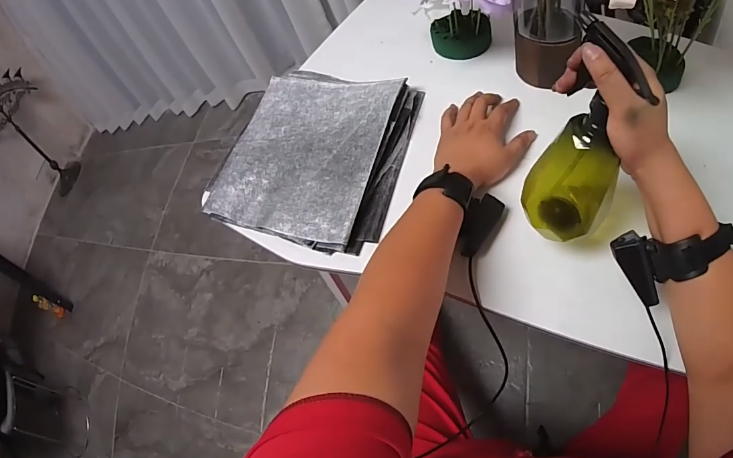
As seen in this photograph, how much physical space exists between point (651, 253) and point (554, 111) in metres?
0.288

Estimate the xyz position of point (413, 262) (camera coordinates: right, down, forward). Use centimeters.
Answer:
(3.9, 2.8, 34.2)

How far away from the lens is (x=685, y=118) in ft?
1.363

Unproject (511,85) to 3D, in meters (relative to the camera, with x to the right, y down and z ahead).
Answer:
(0.204, -0.208, 0.543)

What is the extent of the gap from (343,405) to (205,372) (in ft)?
4.392

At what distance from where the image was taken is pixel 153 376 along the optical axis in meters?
1.466

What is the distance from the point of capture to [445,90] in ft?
1.901

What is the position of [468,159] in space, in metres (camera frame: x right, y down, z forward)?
(0.116, -0.080, 0.457)

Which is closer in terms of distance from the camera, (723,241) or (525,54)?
(723,241)

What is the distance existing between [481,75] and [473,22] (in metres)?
0.089

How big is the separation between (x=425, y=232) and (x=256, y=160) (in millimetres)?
354

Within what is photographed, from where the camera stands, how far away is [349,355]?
0.919 ft

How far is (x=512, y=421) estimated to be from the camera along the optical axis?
3.157 ft

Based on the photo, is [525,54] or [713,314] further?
[525,54]

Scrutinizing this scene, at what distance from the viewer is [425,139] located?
552mm

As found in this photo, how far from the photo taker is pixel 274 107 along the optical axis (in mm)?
655

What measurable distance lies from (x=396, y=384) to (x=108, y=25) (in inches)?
82.33

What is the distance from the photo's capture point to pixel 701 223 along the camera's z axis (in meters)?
0.246

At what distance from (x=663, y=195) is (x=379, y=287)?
236mm

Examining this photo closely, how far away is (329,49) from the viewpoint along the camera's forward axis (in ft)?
2.395
